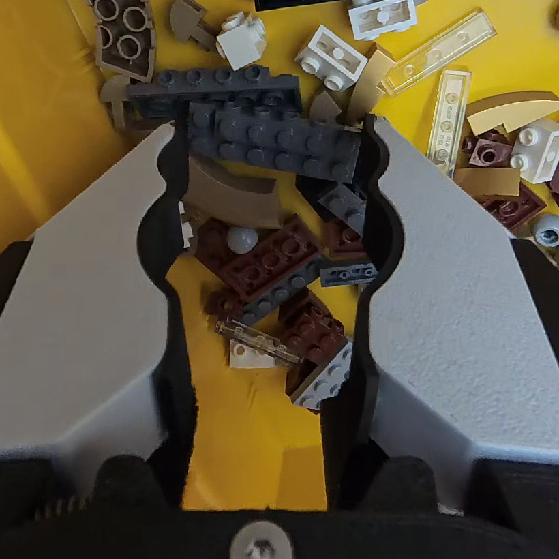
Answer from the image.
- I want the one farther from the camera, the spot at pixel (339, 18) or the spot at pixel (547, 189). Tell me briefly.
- Farther: the spot at pixel (547, 189)
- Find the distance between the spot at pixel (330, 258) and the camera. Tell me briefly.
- Somewhere near 18.4 cm.
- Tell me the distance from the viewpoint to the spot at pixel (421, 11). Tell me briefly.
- Depth: 13.5 cm.
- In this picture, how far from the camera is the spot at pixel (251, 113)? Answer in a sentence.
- The camera is 14.2 cm from the spot at pixel (251, 113).
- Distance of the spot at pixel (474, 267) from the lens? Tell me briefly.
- About 8.9 cm.
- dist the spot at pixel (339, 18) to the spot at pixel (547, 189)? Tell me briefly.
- Straight line: 8.2 cm.
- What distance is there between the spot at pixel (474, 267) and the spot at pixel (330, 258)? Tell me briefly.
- 9.7 cm or so.
